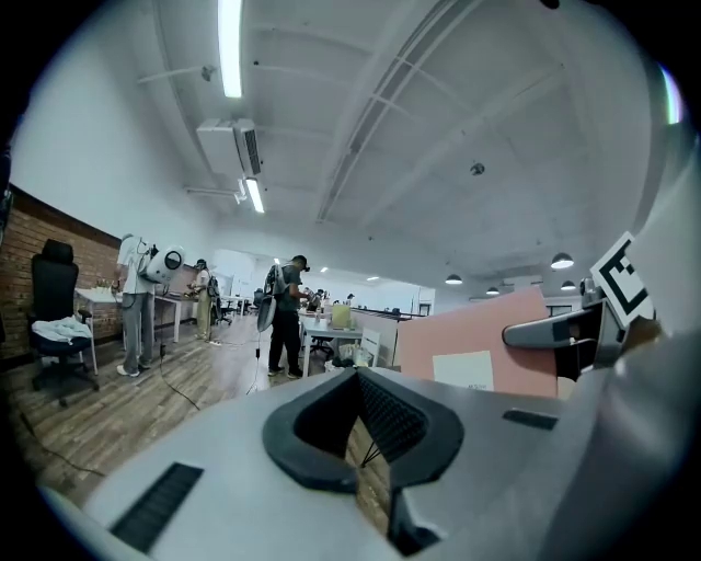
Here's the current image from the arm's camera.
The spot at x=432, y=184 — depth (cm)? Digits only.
275.1

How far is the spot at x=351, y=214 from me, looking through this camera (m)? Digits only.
4.297

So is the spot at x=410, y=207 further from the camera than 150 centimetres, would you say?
Yep.

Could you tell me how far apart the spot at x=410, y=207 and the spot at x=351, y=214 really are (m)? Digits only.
1.571

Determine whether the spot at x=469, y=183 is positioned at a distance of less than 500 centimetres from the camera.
Yep.

